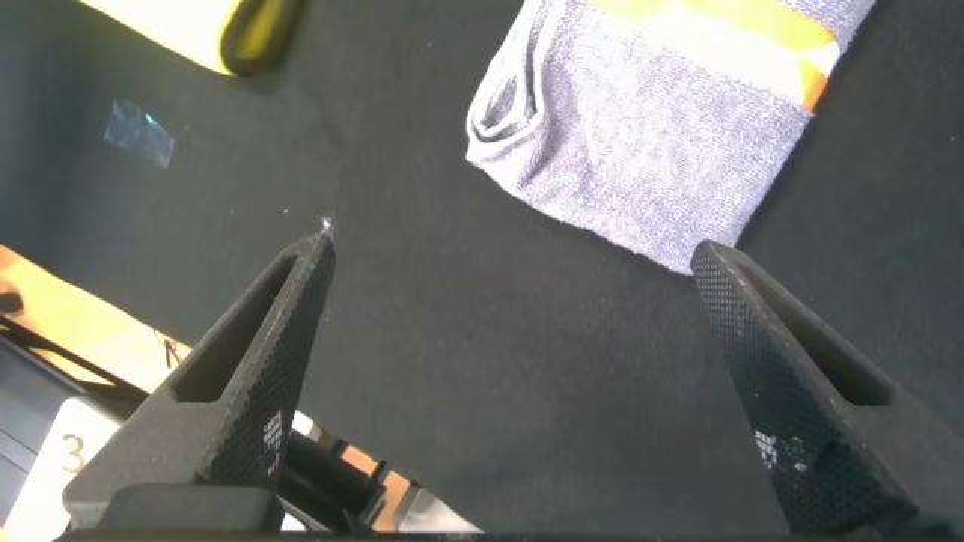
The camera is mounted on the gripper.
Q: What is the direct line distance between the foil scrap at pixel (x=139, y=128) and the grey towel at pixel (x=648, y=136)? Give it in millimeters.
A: 371 mm
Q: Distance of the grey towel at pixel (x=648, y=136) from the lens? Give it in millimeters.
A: 257 mm
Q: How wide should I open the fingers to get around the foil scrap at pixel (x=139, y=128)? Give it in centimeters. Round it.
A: 3 cm
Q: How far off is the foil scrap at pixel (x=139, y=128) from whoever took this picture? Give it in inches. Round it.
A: 15 in
